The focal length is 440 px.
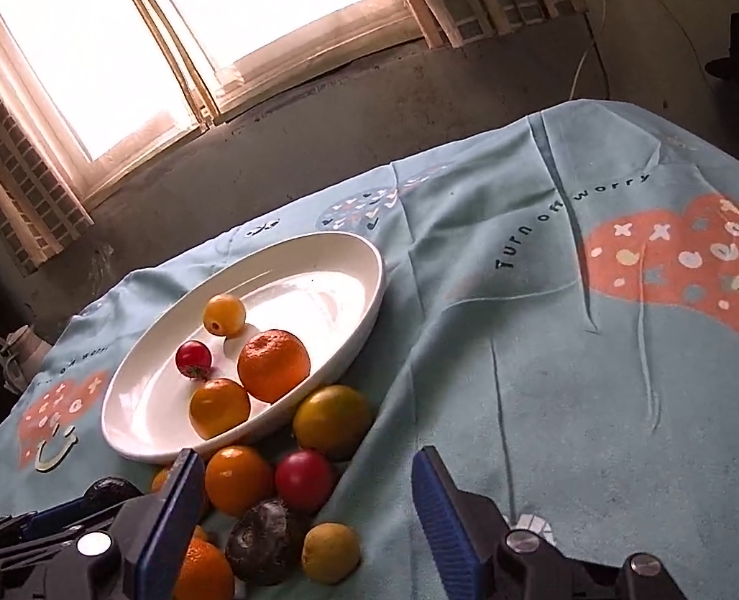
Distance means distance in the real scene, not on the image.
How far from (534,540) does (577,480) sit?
94 mm

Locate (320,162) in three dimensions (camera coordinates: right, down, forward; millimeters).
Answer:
(-113, -343, 1054)

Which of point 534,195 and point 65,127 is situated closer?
point 534,195

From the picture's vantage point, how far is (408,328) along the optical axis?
0.915 ft

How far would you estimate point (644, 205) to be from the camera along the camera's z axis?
10.92 inches

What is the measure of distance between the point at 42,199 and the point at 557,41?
1.390m

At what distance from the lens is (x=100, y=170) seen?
3.551 ft

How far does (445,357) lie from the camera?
0.237 m

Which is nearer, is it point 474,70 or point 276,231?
point 276,231

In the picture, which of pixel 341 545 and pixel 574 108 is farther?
pixel 574 108

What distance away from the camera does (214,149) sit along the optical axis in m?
1.034

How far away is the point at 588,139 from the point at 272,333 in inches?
14.61

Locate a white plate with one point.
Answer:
(361, 279)

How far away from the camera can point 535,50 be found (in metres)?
0.851

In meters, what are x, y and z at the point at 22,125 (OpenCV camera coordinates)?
(-0.928, -0.524, 0.874)

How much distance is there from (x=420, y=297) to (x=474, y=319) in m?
0.057

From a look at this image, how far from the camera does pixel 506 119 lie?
0.963 metres

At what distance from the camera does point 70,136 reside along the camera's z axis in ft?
3.589
